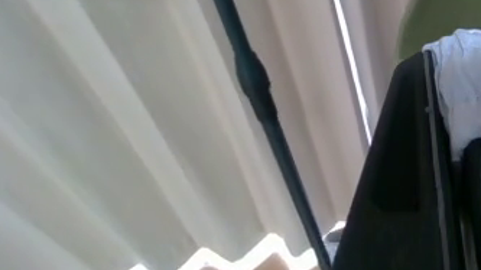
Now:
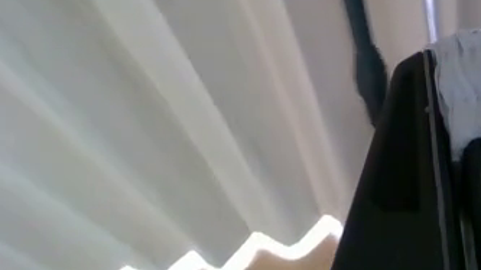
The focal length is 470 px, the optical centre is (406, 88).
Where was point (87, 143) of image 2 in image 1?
[34, 150]
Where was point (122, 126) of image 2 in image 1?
[67, 134]
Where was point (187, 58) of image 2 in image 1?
[125, 71]
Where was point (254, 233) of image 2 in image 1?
[201, 248]
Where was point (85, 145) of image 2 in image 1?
[32, 152]
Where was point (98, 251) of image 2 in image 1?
[45, 262]
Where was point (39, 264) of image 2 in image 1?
out of view
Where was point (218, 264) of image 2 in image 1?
out of view
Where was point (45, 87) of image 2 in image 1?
out of view
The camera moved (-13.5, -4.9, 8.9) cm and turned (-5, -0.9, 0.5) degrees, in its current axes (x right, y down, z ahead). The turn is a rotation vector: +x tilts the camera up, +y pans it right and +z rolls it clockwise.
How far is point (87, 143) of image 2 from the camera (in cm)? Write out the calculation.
Match in image 1: (34, 150)
Lens distortion: too large to triangulate
Estimated depth ≈ 79.8 cm
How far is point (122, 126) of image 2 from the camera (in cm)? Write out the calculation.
Match in image 1: (67, 134)
Lens distortion: too large to triangulate
Estimated depth ≈ 78.2 cm
